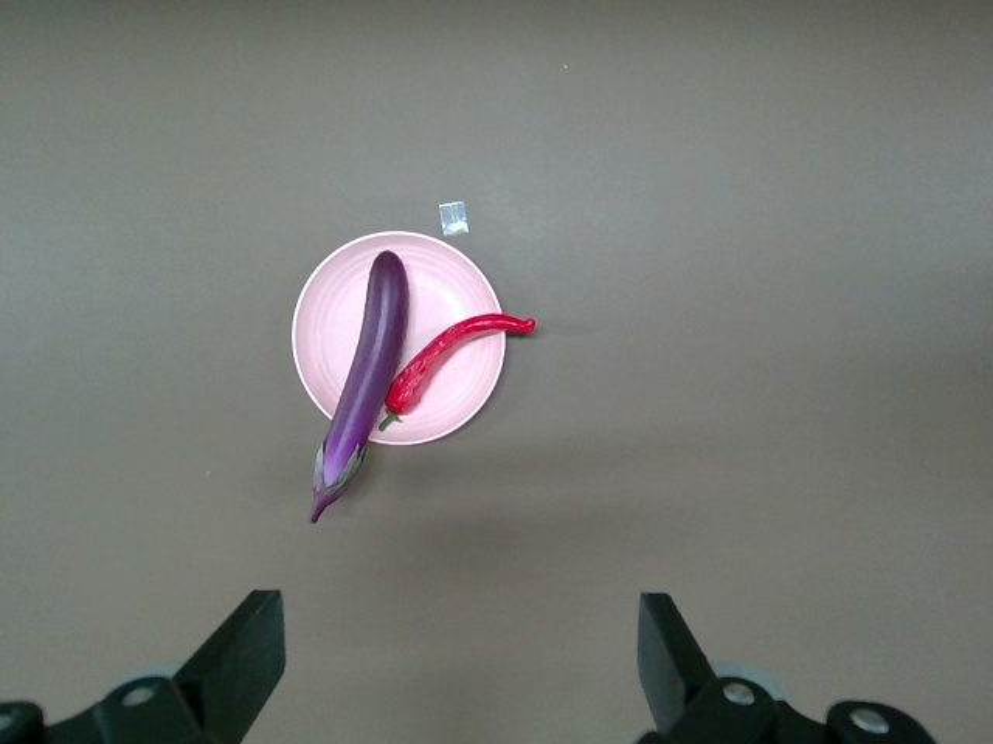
> aligned with the pink plate near x=464, y=290 within 0.05 m?
no
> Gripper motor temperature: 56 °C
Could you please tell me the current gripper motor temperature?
The gripper motor temperature is 56 °C.
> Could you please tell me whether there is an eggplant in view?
Yes, there is an eggplant in view.
> Say whether the arm needs to shift left or right to align with the red chili near x=450, y=347.
left
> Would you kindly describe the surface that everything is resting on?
Everything is resting on a plain, smooth greyish surface.
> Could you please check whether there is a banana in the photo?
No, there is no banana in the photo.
